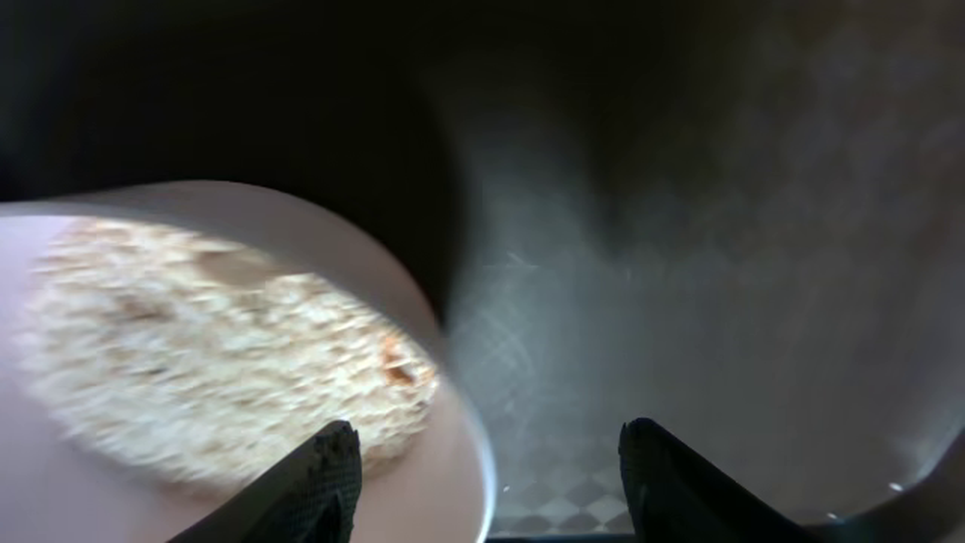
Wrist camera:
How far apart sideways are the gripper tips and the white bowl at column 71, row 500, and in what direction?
0.104 metres left, more or less.

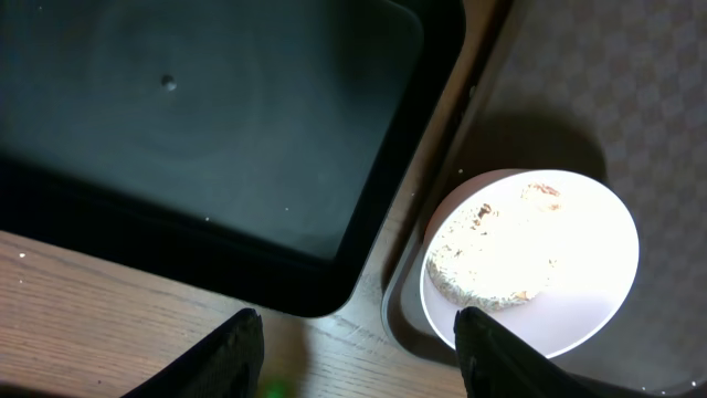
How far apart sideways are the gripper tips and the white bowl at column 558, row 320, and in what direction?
0.130 metres right, more or less.

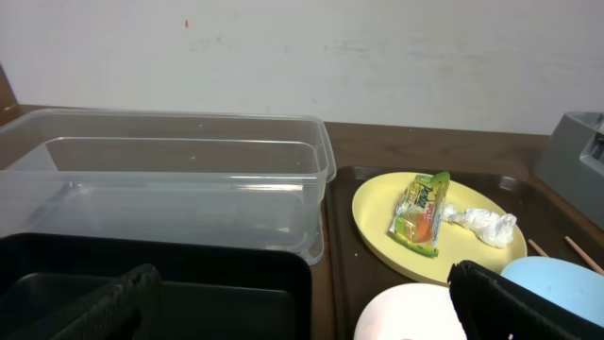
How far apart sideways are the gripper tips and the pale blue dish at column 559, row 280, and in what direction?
0.225 metres right, more or less.

